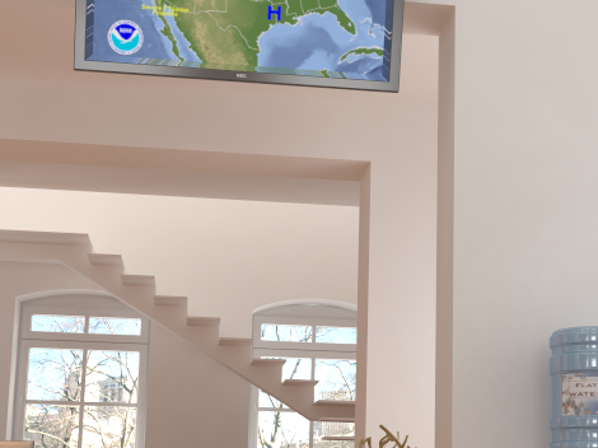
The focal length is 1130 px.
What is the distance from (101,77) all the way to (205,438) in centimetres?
466

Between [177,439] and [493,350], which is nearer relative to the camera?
[493,350]

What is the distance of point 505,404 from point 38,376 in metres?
9.09

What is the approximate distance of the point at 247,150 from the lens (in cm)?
747

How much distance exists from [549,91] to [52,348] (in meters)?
7.36

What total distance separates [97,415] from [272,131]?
642cm

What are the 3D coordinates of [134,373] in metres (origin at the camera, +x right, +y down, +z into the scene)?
(-1.90, 1.73, 13.04)

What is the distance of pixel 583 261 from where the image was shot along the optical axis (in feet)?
16.2

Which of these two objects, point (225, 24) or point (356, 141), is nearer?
point (225, 24)

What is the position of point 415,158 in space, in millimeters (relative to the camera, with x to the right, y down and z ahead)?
(779, -435, 7565)

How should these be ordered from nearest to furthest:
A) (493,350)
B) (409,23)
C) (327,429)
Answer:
(493,350)
(409,23)
(327,429)

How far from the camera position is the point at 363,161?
7.54m

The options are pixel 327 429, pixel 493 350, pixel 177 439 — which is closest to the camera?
pixel 493 350

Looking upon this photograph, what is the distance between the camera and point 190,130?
24.5 ft

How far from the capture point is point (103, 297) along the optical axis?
1146 cm

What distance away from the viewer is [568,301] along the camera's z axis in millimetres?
4888

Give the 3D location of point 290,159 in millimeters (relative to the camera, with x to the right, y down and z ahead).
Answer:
(-52, -423, 7562)

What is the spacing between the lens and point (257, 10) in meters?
4.92

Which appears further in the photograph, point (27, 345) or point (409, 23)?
point (27, 345)

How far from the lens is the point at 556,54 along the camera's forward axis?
5153 mm

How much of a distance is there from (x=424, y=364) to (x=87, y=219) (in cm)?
506

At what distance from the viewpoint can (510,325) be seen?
15.9ft

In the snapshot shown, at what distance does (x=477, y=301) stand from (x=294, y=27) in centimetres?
142
